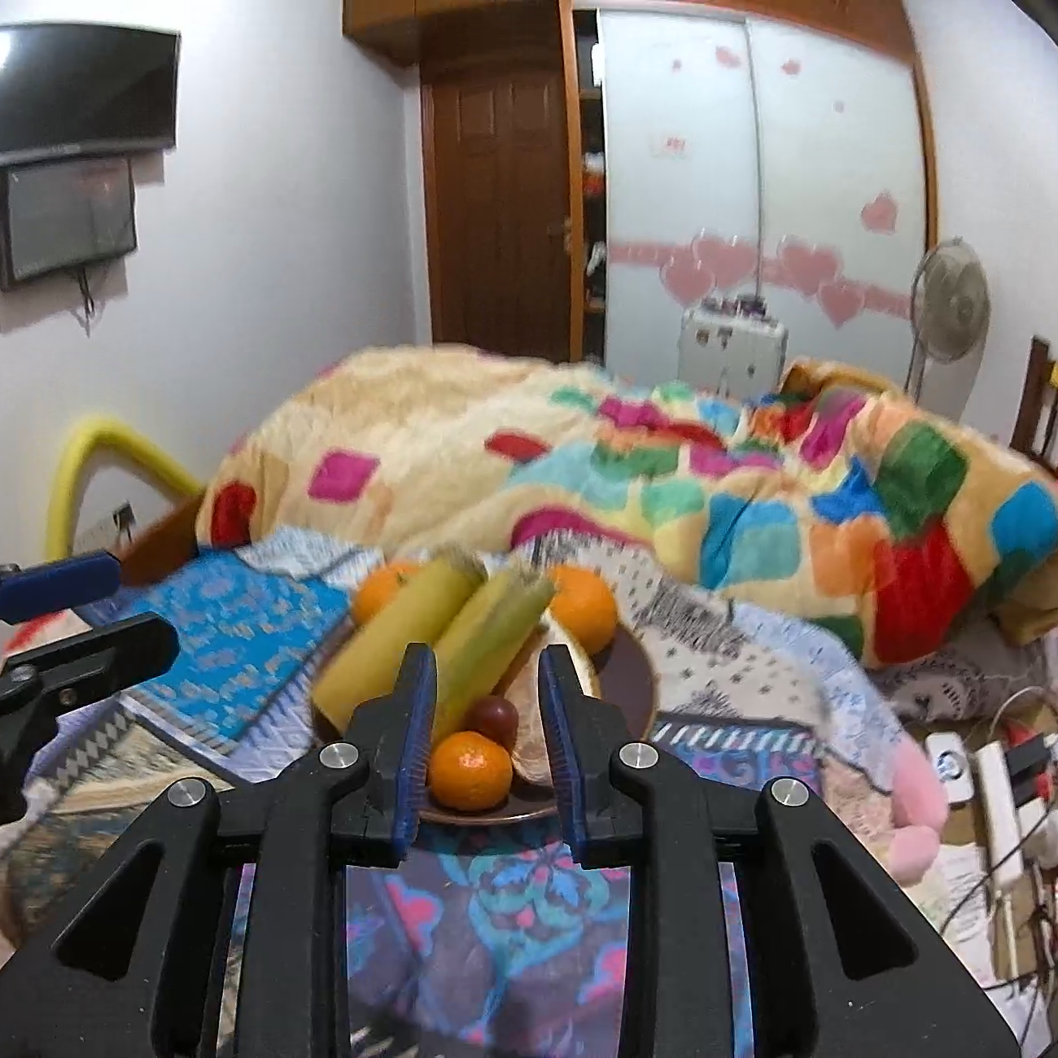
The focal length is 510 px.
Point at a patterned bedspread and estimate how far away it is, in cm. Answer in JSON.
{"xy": [855, 512], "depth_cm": 49.3}
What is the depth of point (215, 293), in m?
1.318
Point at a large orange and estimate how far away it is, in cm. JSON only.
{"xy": [372, 585], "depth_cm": 29.5}
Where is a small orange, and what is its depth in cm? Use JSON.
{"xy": [471, 773], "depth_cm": 19.8}
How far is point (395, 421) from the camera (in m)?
0.733
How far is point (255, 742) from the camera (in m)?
0.254
